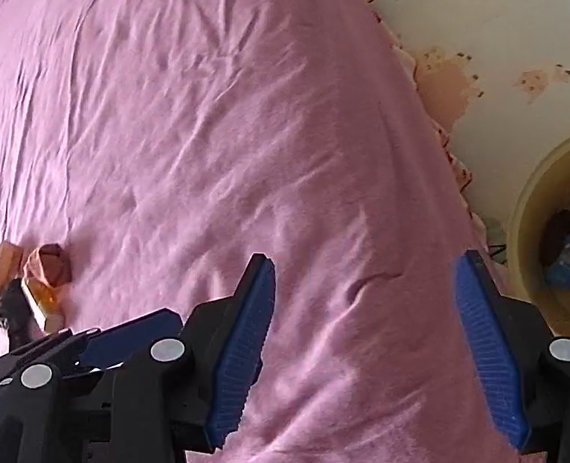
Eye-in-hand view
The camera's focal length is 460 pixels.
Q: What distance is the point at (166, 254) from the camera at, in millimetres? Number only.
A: 425
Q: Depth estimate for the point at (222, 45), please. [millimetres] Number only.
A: 442
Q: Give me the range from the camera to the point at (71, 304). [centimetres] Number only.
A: 52.2
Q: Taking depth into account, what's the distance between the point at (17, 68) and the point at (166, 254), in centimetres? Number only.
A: 76.1
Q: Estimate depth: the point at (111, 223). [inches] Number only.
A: 19.3
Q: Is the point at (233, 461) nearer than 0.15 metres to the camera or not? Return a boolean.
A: false
